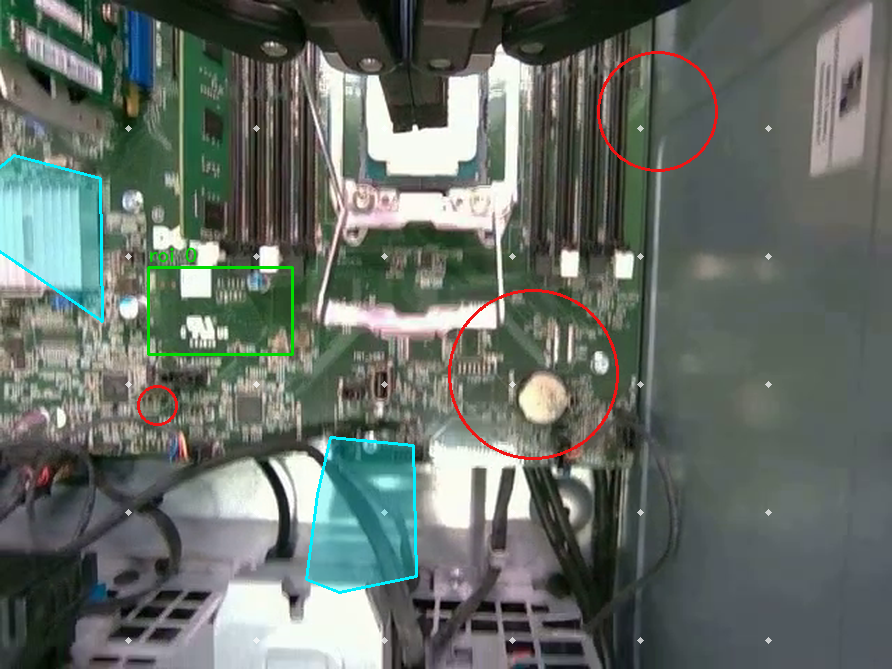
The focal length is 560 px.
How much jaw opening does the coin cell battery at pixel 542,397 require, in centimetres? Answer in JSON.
{"answer_cm": 2.1}

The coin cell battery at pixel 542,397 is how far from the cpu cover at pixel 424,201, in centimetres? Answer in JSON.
{"answer_cm": 9.2}

